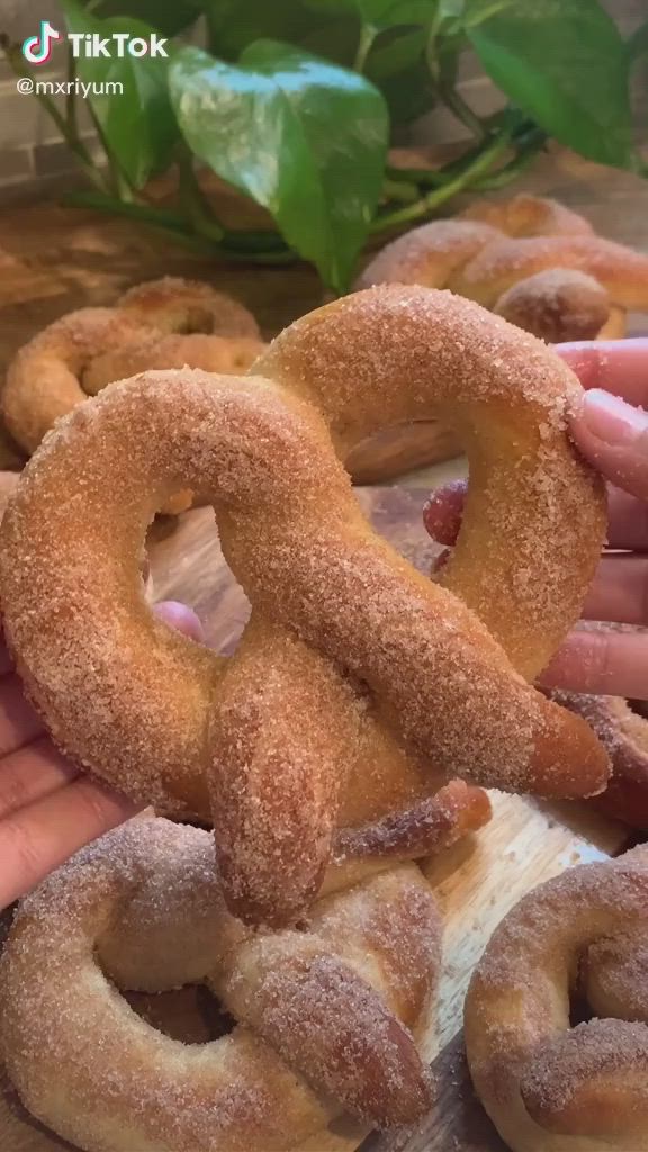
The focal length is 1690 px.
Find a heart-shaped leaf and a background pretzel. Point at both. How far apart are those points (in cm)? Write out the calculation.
Heart-shaped leaf: pixel (289, 142), depth ~ 63.9 cm
Background pretzel: pixel (524, 269), depth ~ 67.1 cm
Offset across the image ~ 10.2 cm
Depth offset = 67.1 - 63.9 = 3.2 cm
Straight-line distance = sqrt(offset across the image**2 + depth offset**2) = sqrt(10.2**2 + 3.2**2) = 10.7 cm
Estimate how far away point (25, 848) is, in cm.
48.0
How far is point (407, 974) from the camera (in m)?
0.490
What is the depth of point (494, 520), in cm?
43.3
